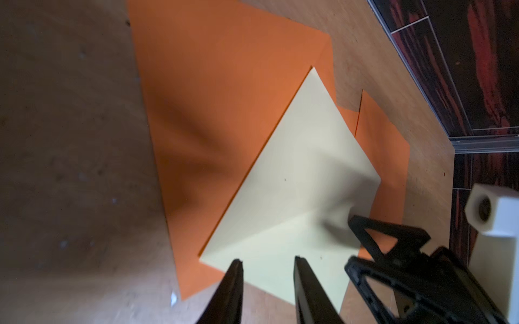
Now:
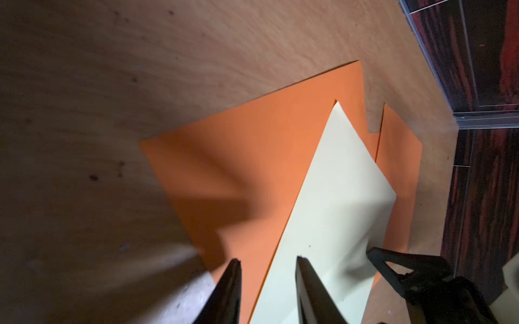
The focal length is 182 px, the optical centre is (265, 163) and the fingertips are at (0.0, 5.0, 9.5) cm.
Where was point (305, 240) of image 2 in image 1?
[281, 172]
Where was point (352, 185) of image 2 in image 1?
[328, 139]
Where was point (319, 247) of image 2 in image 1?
[295, 184]
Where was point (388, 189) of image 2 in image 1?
[369, 167]
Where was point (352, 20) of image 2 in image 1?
[330, 10]
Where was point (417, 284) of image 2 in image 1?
[399, 256]
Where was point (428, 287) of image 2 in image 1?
[410, 260]
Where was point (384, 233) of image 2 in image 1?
[369, 210]
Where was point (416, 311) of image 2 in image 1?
[397, 281]
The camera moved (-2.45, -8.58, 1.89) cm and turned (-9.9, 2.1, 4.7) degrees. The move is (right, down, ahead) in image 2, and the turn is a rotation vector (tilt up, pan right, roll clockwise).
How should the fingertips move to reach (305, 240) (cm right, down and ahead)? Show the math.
In image 1: (281, 172)
Lens distortion: small
With the camera's turn undone = (281, 172) rotated by (9.9, -2.1, -4.7) degrees = (274, 139)
Disparity in y = 139 − 240 = -101 px
Pixels from centre = 139 − 163 = -24 px
Depth = (focal length × move down − pixels from centre × move ahead) ÷ disparity = (182 × (-8.58) − (-24) × 1.89) ÷ (-101) = (-1561.56 − (-45.36)) ÷ (-101) = -1516.2 ÷ (-101) = 15.0 cm
Right of the camera ≈ 3.3 cm
Down from the camera ≈ 5.9 cm
From the fingertips = (right, down, depth) − fingertips = (3.3, 5.9, 15.0) − (0.0, 5.0, 9.5) = (3.3, 0.9, 5.5) cm
Would the fingertips close on that exact spot? no
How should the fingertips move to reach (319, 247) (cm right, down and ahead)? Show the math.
In image 1: (295, 184)
Lens distortion: small
With the camera's turn undone = (295, 184) rotated by (9.9, -2.1, -4.7) degrees = (288, 150)
Disparity in y = 150 − 247 = -97 px
Pixels from centre = 150 − 163 = -13 px
Depth = (focal length × move down − pixels from centre × move ahead) ÷ disparity = (182 × (-8.58) − (-13) × 1.89) ÷ (-97) = (-1561.56 − (-24.57)) ÷ (-97) = -1536.99 ÷ (-97) = 15.8 cm
Right of the camera ≈ 4.7 cm
Down from the camera ≈ 6.8 cm
From the fingertips = (right, down, depth) − fingertips = (4.7, 6.8, 15.8) − (0.0, 5.0, 9.5) = (4.7, 1.8, 6.3) cm
Would the fingertips close on that exact spot? no
